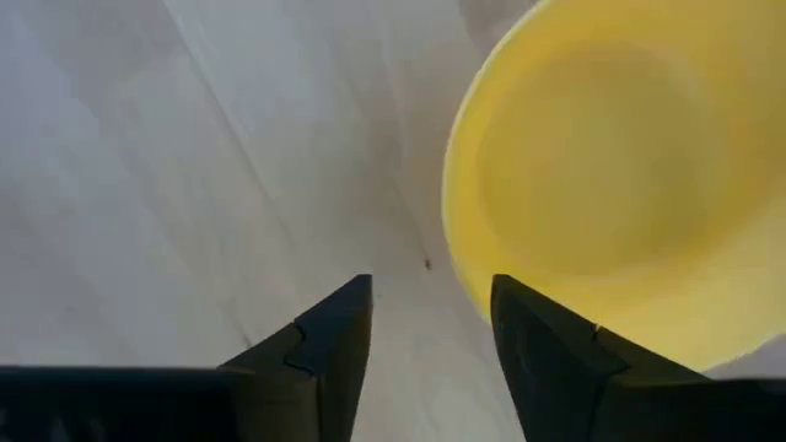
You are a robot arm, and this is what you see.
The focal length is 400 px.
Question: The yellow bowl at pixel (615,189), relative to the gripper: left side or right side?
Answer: right

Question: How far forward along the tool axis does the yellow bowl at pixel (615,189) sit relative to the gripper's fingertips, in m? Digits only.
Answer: 0.037

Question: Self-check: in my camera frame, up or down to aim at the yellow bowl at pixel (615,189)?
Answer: up

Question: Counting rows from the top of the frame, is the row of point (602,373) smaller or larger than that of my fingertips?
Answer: larger

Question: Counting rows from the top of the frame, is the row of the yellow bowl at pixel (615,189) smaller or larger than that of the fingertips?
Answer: smaller

